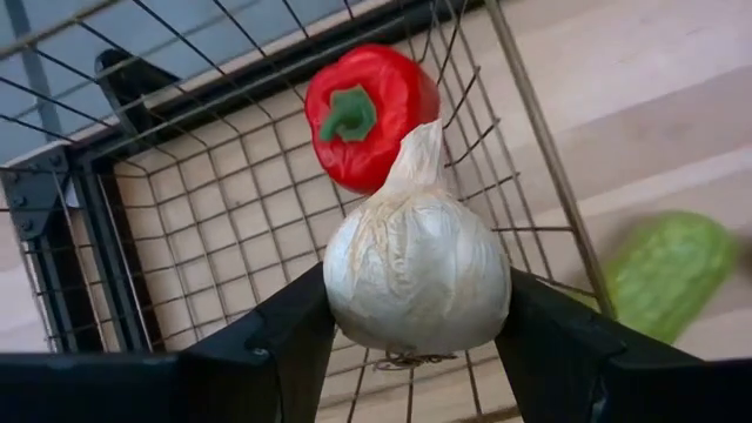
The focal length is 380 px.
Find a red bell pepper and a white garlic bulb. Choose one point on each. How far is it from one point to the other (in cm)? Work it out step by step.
Red bell pepper: pixel (367, 112), depth ≈ 20.9 cm
White garlic bulb: pixel (414, 270), depth ≈ 8.8 cm
Offset in the image plane ≈ 7.1 cm
Depth offset = 20.9 − 8.8 = 12.1 cm
Total distance = √(offset in the image plane² + depth offset²) = √(7.1² + 12.1²) = 14.0 cm
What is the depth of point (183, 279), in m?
0.300
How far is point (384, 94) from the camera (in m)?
0.209
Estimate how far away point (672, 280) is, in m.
0.194
